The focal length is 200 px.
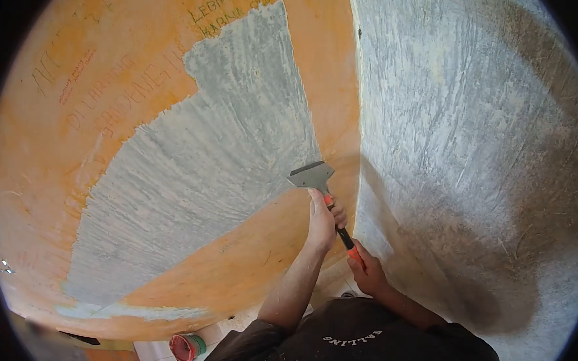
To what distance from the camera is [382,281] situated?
378 millimetres

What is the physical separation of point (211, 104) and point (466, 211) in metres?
0.371

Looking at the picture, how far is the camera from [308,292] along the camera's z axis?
1.237 feet

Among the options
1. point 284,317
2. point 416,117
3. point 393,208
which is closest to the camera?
point 416,117

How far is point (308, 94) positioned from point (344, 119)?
0.104 metres

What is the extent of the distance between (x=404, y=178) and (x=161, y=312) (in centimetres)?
105.8

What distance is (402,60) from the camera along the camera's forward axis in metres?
0.187

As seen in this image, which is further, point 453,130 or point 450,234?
point 450,234

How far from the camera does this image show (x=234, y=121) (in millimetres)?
257

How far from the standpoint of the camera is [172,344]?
1.015m

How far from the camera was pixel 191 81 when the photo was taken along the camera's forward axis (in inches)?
7.41

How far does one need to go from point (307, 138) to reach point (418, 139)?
7.35 inches

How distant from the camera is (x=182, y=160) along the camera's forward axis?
25.5cm

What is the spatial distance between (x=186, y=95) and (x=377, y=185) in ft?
1.446

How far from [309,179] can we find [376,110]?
18.2cm

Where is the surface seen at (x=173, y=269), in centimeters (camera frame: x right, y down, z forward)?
(-31.4, 23.3, 43.7)

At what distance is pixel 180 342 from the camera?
42.79 inches

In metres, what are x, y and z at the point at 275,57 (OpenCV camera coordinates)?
(-0.017, -0.152, 0.215)

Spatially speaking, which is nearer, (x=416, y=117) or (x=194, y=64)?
(x=194, y=64)

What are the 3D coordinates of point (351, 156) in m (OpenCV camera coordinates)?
(0.144, -0.056, 0.450)

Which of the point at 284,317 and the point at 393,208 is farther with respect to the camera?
the point at 393,208

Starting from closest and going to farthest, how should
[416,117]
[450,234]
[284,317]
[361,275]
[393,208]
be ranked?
[416,117] → [450,234] → [284,317] → [361,275] → [393,208]

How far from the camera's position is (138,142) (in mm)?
198
